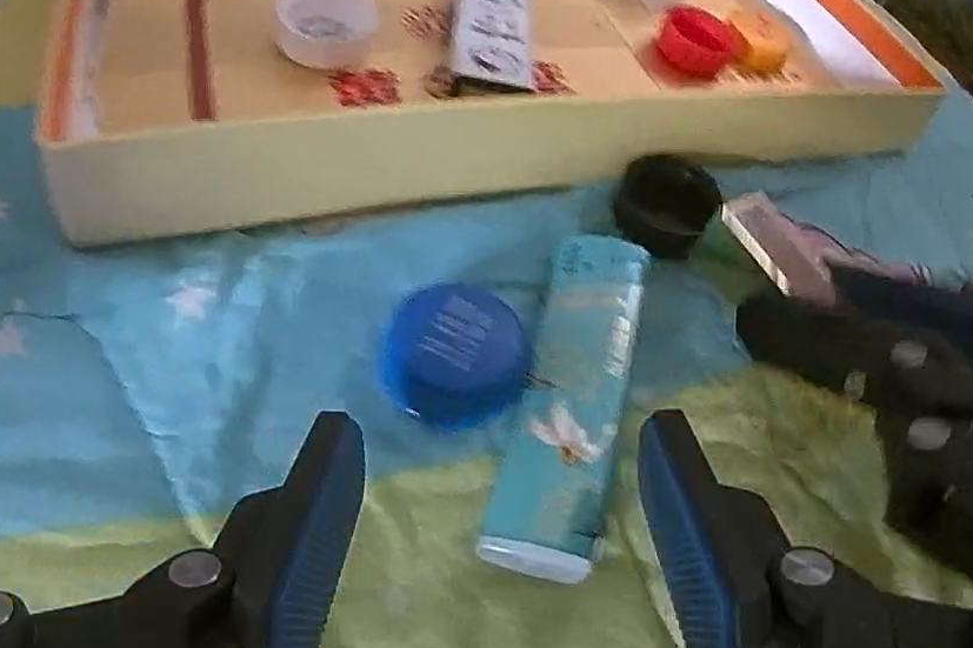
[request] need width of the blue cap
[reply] 0.031 m
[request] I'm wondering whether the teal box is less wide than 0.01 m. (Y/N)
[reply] N
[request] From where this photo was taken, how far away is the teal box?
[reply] 0.149 m
